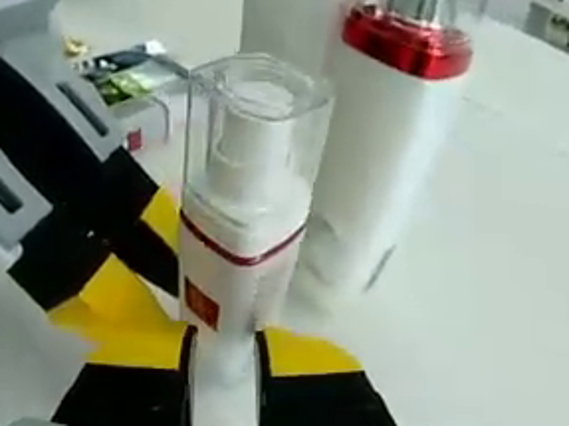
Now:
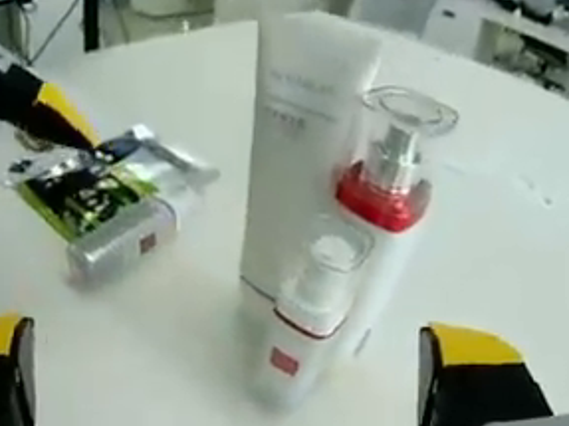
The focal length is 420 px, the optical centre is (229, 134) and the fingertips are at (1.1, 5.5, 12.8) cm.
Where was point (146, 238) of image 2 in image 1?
[134, 132]
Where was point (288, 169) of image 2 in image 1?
[285, 10]
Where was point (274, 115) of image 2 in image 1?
out of view
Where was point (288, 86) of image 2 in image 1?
out of view
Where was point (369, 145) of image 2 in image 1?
out of view
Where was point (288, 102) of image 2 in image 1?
out of view
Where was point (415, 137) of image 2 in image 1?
out of view
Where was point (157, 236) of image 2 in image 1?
[144, 133]
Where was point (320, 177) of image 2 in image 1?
[324, 16]
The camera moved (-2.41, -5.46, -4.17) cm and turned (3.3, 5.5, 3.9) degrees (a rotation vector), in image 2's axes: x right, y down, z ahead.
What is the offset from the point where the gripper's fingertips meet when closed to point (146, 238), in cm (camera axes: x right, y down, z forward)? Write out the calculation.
In image 1: (134, 132)
Lens distortion: small
Without the rotation = (134, 132) rotated by (-3.3, -5.5, -3.9) degrees = (91, 165)
Disparity in y = 165 − 238 = -73 px
Pixels from centre = 165 − 134 = 31 px
Depth = (focal length × move down − pixels from centre × move ahead) ÷ disparity = (420 × (-5.46) − 31 × (-4.17)) ÷ (-73) = (-2293.2 − (-129.27)) ÷ (-73) = -2163.93 ÷ (-73) = 29.6 cm
Right of the camera ≈ -6.1 cm
Down from the camera ≈ 7.7 cm
From the fingertips = (right, down, depth) − fingertips = (-6.1, 7.7, 29.6) − (1.1, 5.5, 12.8) = (-7.2, 2.2, 16.8) cm
Is that point where the fingertips would close? no
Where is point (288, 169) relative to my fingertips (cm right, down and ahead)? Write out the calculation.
In image 1: (285, 10)
Lens distortion: small
Without the rotation = (285, 10) rotated by (-3.3, -5.5, -3.9) degrees = (236, 35)
Disparity in y = 35 − 169 = -134 px
Pixels from centre = 35 − 134 = -99 px
Depth = (focal length × move down − pixels from centre × move ahead) ÷ disparity = (420 × (-5.46) − (-99) × (-4.17)) ÷ (-134) = (-2293.2 − 412.83) ÷ (-134) = -2706.03 ÷ (-134) = 20.2 cm
Right of the camera = (x − centre x) × depth ÷ focal length = (288 − 229) × 20.2 ÷ 420 = 2.8 cm
Down from the camera = (y − centre y) × depth ÷ focal length = (169 − 134) × 20.2 ÷ 420 = 1.7 cm
From the fingertips = (right, down, depth) − fingertips = (2.8, 1.7, 20.2) − (1.1, 5.5, 12.8) = (1.7, -3.8, 7.4) cm
Is that point where the fingertips would close? no
